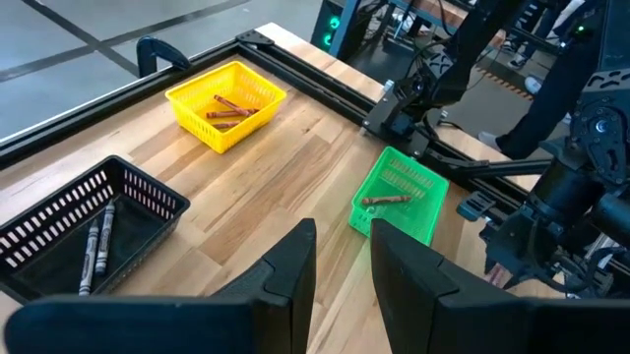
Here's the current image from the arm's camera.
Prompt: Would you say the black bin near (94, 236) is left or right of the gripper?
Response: Easy: left.

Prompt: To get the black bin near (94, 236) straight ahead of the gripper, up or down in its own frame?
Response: The gripper should go down.

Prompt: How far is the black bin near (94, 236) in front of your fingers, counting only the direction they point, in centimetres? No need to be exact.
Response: Roughly 20 centimetres.

